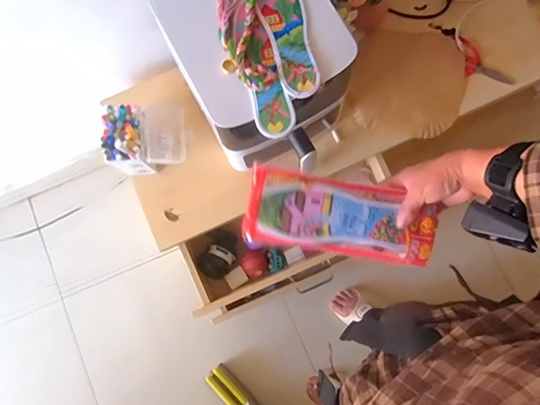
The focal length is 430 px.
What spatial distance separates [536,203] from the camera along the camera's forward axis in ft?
1.23

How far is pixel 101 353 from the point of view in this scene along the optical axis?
1.29 meters

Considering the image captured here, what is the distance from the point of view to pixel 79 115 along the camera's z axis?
47.93 inches

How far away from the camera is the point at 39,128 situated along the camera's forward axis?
1244 millimetres

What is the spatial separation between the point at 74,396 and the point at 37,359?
17.7 centimetres

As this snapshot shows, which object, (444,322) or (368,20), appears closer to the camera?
(444,322)

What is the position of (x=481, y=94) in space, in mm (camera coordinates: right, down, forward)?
(427, -218, 874)

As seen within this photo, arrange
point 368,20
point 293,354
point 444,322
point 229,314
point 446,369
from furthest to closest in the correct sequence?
point 293,354, point 229,314, point 368,20, point 444,322, point 446,369

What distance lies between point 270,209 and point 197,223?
414 mm

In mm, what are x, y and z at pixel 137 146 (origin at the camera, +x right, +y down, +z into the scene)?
(-241, -101, 789)

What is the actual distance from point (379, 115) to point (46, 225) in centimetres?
105.2

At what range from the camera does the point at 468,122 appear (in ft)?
4.19

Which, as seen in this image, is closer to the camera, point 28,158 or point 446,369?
point 446,369

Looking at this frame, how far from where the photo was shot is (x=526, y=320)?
339mm

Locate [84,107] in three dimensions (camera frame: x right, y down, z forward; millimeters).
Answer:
(-515, -263, 1206)

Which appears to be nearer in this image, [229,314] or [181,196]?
[181,196]

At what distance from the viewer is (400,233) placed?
20.96 inches

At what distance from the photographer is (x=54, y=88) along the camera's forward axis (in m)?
1.17

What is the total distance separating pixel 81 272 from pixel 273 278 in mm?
673

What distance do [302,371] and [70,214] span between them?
0.84m

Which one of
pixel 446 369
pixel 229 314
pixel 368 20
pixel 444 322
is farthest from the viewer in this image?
pixel 229 314

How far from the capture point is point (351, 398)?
0.42 meters

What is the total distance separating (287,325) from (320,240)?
76.5cm
